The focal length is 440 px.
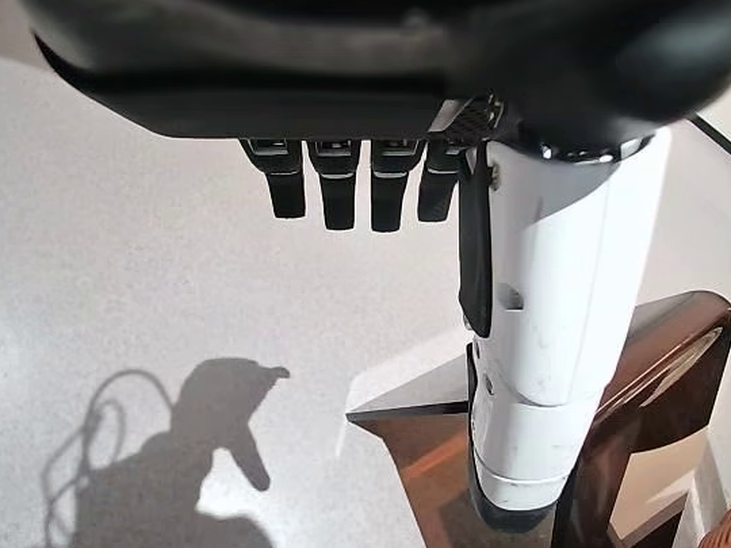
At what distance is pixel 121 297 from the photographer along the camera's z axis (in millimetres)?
576

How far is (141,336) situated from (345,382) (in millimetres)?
273

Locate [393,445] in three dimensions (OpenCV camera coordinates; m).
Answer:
(0.036, 0.228, 0.591)

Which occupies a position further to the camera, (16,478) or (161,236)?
(161,236)

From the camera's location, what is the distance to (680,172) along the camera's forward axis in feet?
3.952

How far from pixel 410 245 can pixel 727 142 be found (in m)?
1.317

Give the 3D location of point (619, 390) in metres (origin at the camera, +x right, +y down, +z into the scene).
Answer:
(0.175, 0.080, 0.305)

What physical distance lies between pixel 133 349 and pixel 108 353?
27mm

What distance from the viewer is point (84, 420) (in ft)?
1.640

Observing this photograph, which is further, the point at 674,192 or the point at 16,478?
the point at 674,192

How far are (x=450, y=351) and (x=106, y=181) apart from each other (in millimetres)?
584

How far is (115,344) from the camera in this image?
548mm

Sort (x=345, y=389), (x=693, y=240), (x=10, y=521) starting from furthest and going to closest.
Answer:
(x=693, y=240) > (x=345, y=389) > (x=10, y=521)

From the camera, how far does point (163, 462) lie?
504 millimetres

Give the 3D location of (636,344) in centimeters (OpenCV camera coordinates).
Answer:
(21.3, 5.5, 34.5)

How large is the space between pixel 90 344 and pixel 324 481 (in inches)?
13.05

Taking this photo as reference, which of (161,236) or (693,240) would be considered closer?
(161,236)

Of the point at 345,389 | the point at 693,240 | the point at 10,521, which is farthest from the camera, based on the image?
the point at 693,240

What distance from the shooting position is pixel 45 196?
1.996ft

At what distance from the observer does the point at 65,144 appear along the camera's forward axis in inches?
25.95

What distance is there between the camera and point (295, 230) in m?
0.715

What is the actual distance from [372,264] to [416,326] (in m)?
0.125

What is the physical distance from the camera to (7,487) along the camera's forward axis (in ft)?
1.481
